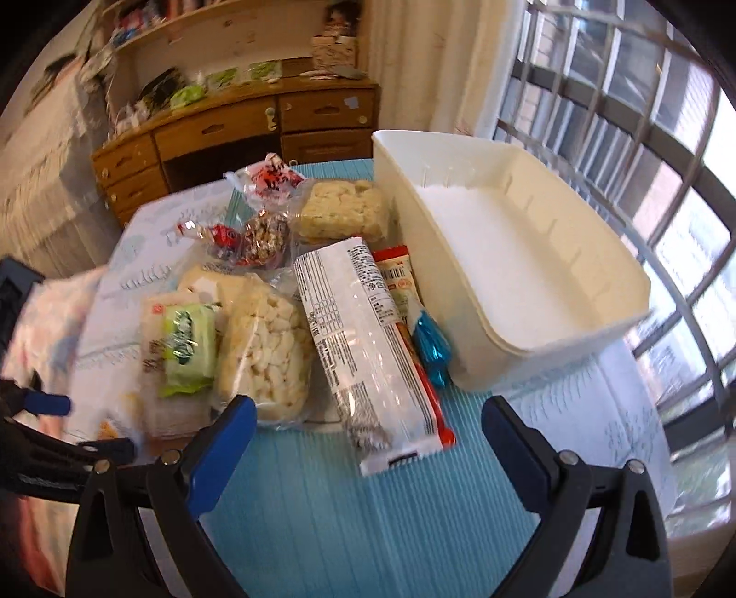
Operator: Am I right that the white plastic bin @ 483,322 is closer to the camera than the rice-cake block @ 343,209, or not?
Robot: yes
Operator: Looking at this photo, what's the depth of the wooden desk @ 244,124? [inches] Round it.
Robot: 29 inches
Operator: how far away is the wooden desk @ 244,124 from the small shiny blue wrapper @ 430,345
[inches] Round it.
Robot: 40 inches
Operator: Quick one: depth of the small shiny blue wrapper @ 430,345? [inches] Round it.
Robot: 7 inches
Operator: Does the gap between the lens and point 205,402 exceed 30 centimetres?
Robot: no
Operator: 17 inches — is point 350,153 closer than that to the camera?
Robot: no
